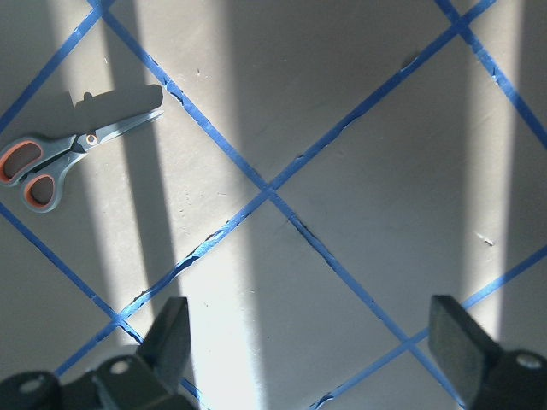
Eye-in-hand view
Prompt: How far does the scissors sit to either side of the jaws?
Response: Around 264 mm left.

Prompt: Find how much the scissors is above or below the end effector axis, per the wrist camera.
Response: Go 29 mm up.

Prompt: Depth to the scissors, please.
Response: It's 407 mm away.

